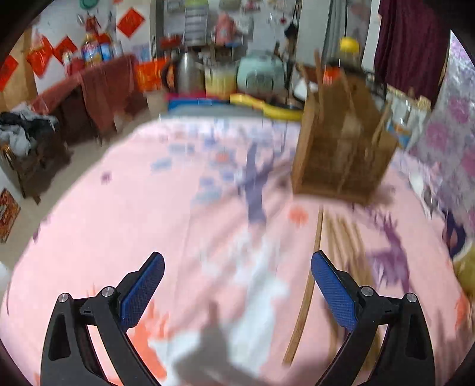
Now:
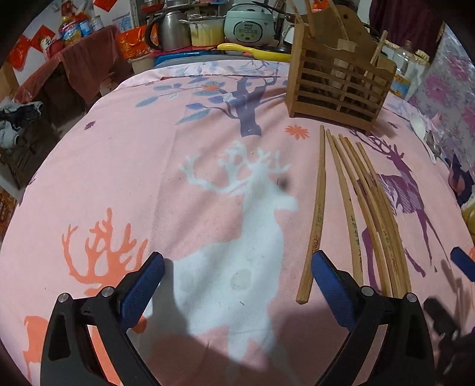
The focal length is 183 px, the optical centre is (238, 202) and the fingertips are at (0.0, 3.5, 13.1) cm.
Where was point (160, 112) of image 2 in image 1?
[174, 182]
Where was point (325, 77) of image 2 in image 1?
[329, 159]
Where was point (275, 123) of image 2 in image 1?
[280, 206]
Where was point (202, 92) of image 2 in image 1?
[214, 162]
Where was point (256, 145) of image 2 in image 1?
[261, 233]
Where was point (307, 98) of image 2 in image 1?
[311, 181]
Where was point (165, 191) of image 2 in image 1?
[182, 274]
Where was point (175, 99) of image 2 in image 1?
[188, 166]
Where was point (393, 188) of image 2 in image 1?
[381, 262]
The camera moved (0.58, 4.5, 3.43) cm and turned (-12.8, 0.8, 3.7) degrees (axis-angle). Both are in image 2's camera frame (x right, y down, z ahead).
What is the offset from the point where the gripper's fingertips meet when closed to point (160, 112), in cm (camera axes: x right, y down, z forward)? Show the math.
Match in image 1: (174, 182)
Lens distortion: too large to triangulate
Depth by eye ≈ 21.7 cm
Right of the camera ≈ -11.0 cm
Down from the camera ≈ -12.5 cm
Offset = (right, down, depth) - fingertips = (-11.0, -12.5, 21.7) - (0.0, 3.5, 13.1) = (-11.0, -16.0, 8.6) cm
Between the fingers? no
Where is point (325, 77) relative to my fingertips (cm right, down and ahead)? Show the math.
Match in image 1: (329, 159)
Lens distortion: too large to triangulate
Depth by eye ≈ 17.1 cm
Right of the camera ≈ 10.9 cm
Down from the camera ≈ -15.7 cm
Offset = (right, down, depth) - fingertips = (10.9, -15.7, 17.1) - (0.0, 3.5, 13.1) = (10.9, -19.2, 4.0) cm
Between the fingers? no
